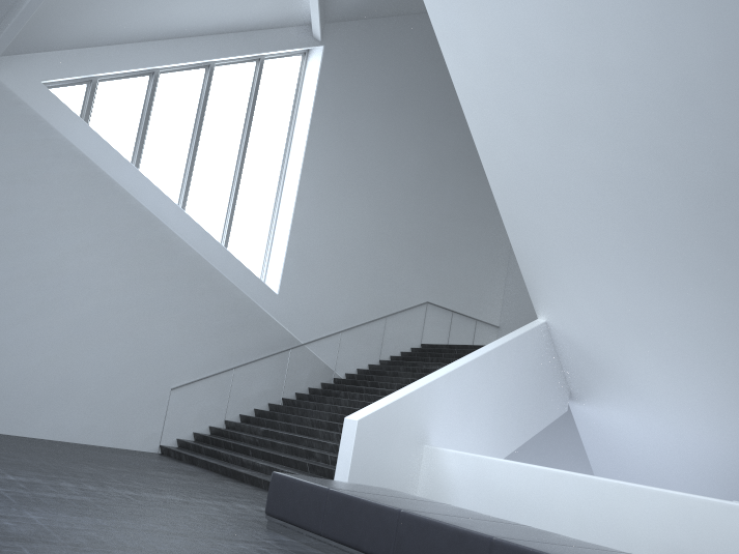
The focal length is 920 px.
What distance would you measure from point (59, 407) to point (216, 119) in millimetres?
6969

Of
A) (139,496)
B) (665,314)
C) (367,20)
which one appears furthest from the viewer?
(367,20)

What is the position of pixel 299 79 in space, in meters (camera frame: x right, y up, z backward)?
(-1.64, 4.60, -21.24)

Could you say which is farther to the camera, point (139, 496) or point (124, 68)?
point (124, 68)

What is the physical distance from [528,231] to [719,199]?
15.1ft

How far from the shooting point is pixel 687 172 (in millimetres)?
11381

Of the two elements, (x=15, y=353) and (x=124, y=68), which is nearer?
(x=15, y=353)

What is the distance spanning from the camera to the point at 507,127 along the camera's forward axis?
13965 millimetres

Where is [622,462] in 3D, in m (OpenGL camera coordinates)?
(5.04, -3.71, -18.68)

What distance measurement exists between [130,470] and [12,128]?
6.45 metres

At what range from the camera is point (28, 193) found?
1568 cm

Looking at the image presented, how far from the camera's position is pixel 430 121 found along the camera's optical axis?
24.0 metres

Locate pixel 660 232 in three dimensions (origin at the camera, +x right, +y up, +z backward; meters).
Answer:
(3.92, 0.60, -12.62)

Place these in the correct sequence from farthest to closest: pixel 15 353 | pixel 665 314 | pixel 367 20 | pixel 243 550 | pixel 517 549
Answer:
pixel 367 20 > pixel 15 353 > pixel 665 314 > pixel 243 550 > pixel 517 549

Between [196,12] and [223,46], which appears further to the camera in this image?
[223,46]

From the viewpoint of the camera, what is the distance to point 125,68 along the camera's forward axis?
674 inches

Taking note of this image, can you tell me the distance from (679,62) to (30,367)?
37.8ft

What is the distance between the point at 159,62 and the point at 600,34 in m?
9.63

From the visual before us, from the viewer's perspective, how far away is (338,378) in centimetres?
2123

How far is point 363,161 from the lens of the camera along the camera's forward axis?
2209 cm

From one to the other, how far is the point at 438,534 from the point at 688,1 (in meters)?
6.11

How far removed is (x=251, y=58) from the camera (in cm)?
2007

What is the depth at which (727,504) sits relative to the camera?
9382mm
